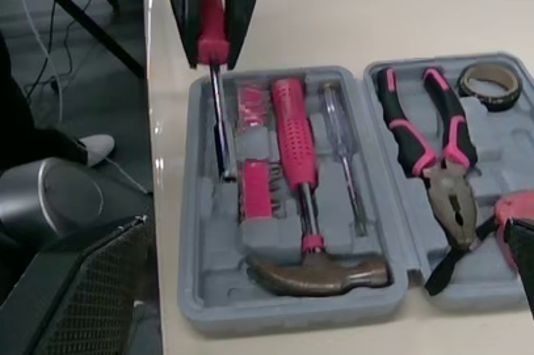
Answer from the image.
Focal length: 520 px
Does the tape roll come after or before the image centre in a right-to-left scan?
before
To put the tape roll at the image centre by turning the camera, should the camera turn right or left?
right
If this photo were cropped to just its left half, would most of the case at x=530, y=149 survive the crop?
no
